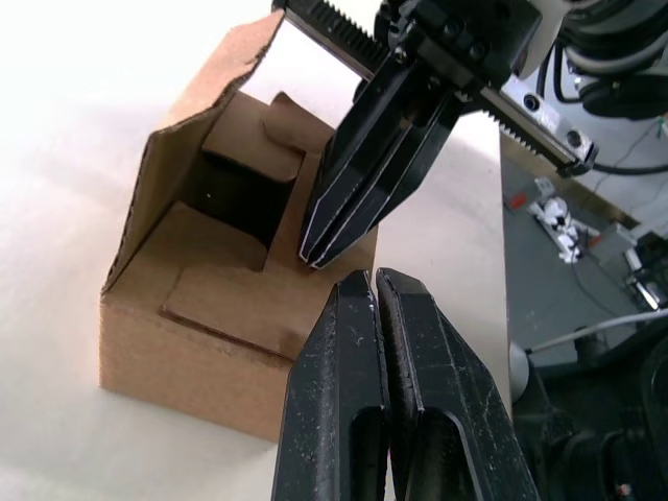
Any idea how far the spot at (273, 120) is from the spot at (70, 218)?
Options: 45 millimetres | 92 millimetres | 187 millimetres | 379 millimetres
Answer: 92 millimetres
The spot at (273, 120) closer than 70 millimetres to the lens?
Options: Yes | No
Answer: No
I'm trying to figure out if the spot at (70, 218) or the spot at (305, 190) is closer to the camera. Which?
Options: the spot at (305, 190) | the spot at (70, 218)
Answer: the spot at (305, 190)
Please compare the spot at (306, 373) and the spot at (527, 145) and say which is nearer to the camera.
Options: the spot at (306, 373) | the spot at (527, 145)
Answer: the spot at (306, 373)
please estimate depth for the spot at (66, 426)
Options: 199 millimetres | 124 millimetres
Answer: 124 millimetres
